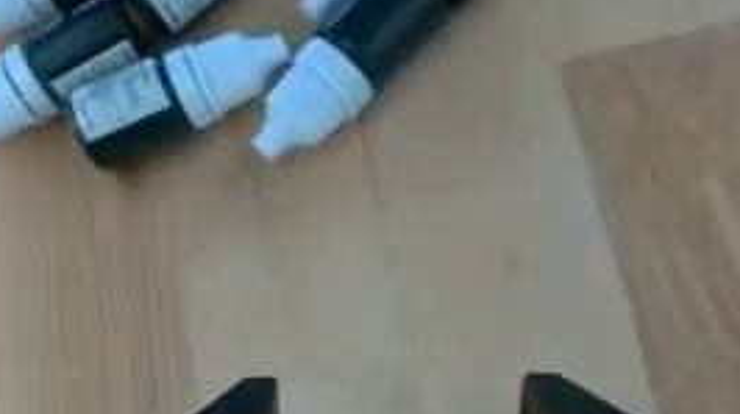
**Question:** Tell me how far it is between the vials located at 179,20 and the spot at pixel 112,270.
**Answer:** 5.7 cm

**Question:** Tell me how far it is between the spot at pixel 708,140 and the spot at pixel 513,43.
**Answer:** 4.5 cm

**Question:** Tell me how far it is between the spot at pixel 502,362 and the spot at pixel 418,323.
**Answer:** 1.8 cm

